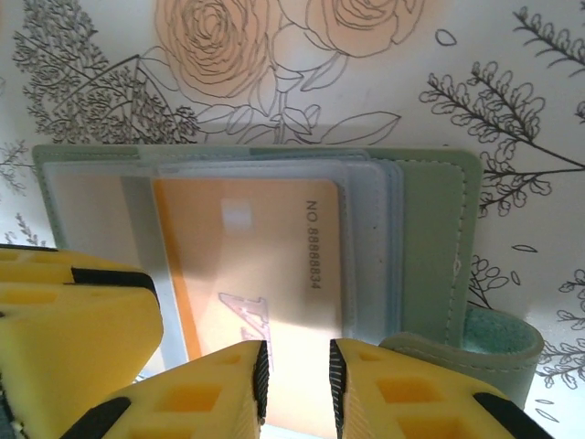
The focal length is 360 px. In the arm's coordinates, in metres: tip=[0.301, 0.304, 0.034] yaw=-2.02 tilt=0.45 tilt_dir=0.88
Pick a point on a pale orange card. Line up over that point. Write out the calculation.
Pale orange card: pixel (254, 255)
Going straight down, the gripper lands at: (314, 333)
Offset right in the picture: about -0.017 m
Offset up in the picture: about 0.022 m
Picture right, in the arm's axes = (cos(yaw), sin(yaw)) = (cos(-2.02), sin(-2.02)) = (-0.434, -0.901)
Picture up, in the arm's axes = (-sin(yaw), cos(yaw)) = (0.901, -0.434)
Move = offset right * picture right + offset up * picture up = -0.017 * (-0.434, -0.901) + 0.022 * (0.901, -0.434) = (0.027, 0.006) m
Goal = tip + move = (0.301, 0.304) + (0.027, 0.006) = (0.328, 0.310) m
Length of the move = sqrt(0.027^2 + 0.006^2) = 0.028 m
Lined up already (within 0.02 m)? 0.028 >= 0.02, so no
